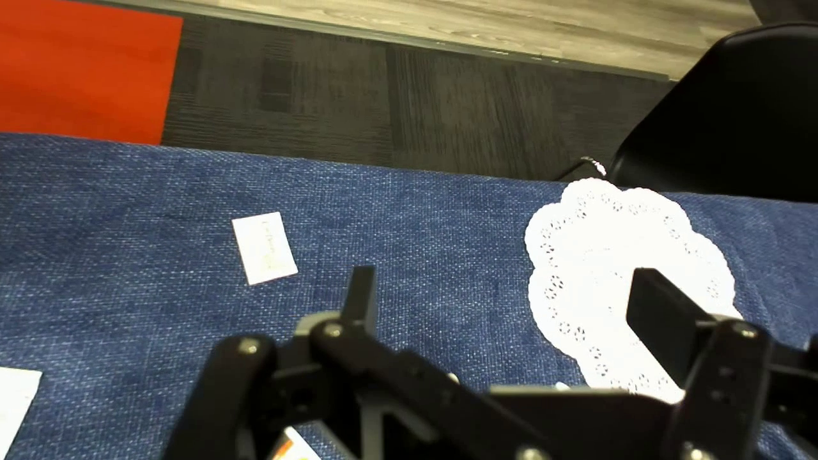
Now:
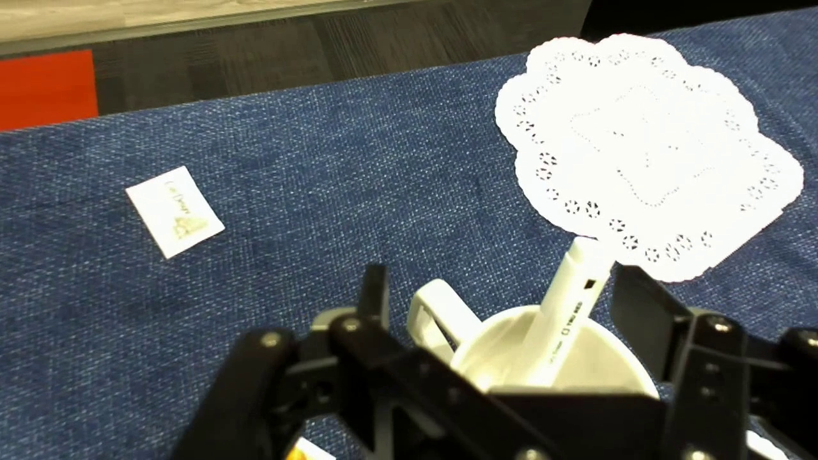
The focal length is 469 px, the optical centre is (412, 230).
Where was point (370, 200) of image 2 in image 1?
[411, 278]
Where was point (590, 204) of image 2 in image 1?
[579, 329]
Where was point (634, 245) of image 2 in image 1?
[603, 373]
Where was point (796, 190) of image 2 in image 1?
hidden
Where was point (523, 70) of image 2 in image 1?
[557, 199]
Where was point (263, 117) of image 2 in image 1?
[346, 186]
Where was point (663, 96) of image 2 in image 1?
[664, 252]
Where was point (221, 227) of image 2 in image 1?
[295, 270]
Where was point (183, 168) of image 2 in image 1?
[277, 213]
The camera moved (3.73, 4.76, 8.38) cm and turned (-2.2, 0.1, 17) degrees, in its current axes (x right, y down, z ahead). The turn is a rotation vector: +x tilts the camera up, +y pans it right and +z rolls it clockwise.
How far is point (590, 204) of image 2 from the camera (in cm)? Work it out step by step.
In image 1: (579, 329)
Lens distortion: small
Without the rotation = (579, 329) rotated by (2.2, -0.1, -17) degrees = (596, 258)
Disparity in y = 258 - 204 = 54 px
Pixels from centre = 258 - 230 = 28 px
Depth = (focal length * move down - pixels from centre * move ahead) / disparity = (469 * 4.76 - 28 * 8.38) / 54 = (2232.44 - 234.64) / 54 = 1997.8 / 54 = 37.0 cm
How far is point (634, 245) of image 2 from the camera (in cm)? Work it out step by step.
In image 1: (603, 373)
Lens distortion: small
Without the rotation = (603, 373) rotated by (2.2, -0.1, -17) degrees = (631, 293)
Disparity in y = 293 - 245 = 48 px
Pixels from centre = 293 - 230 = 63 px
Depth = (focal length * move down - pixels from centre * move ahead) / disparity = (469 * 4.76 - 63 * 8.38) / 48 = (2232.44 - 527.94) / 48 = 1704.5 / 48 = 35.5 cm
